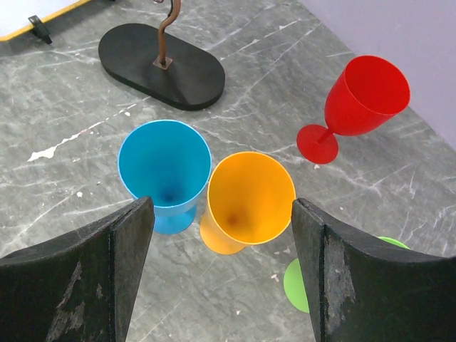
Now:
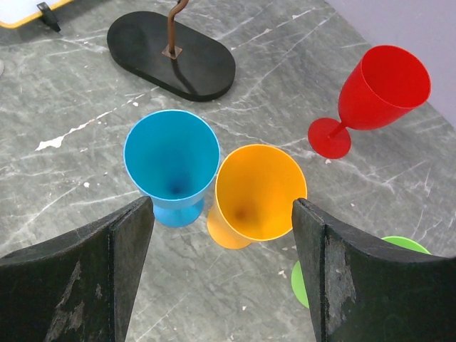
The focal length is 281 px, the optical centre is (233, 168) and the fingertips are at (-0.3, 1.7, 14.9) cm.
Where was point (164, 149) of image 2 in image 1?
[156, 157]
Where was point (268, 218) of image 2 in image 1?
[260, 223]
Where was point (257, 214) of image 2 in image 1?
[249, 219]
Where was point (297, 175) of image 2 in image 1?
[286, 181]
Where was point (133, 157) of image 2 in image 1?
[127, 165]
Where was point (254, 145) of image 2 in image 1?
[245, 152]
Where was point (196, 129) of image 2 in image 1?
[187, 138]
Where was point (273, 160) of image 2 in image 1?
[263, 167]
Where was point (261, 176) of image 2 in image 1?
[252, 182]
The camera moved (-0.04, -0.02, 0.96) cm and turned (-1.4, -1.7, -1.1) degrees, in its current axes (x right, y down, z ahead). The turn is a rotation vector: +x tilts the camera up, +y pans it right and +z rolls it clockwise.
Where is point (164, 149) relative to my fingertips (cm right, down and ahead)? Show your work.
Match in image 1: (156, 157)
Lens distortion: small
With the camera's turn undone = (156, 157) rotated by (1.4, 1.7, 1.1) degrees = (165, 149)
Shift in x = 165 - 164 = 1 px, too small to triangulate
Estimated depth: about 29.7 cm
Right of the camera = (x - centre x) * depth / focal length = (164 - 233) * 29.7 / 281 = -7.3 cm
Down from the camera = (y - centre y) * depth / focal length = (149 - 168) * 29.7 / 281 = -2.0 cm
Offset = (right, down, depth) - fingertips = (-7.3, -2.0, 29.7) - (-0.3, 1.7, 14.9) = (-7.0, -3.7, 14.8) cm
Would closing now pinch that exact spot? no
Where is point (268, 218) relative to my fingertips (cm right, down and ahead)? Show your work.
Match in image 1: (260, 223)
Lens distortion: small
With the camera's turn undone = (260, 223) rotated by (1.4, 1.7, 1.1) degrees = (267, 217)
Shift in x = 267 - 268 = -1 px, too small to triangulate
Estimated depth: about 30.6 cm
Right of the camera = (x - centre x) * depth / focal length = (268 - 233) * 30.6 / 281 = 3.8 cm
Down from the camera = (y - centre y) * depth / focal length = (218 - 168) * 30.6 / 281 = 5.4 cm
Offset = (right, down, depth) - fingertips = (3.8, 5.4, 30.6) - (-0.3, 1.7, 14.9) = (4.1, 3.7, 15.7) cm
Would closing now pinch that exact spot? no
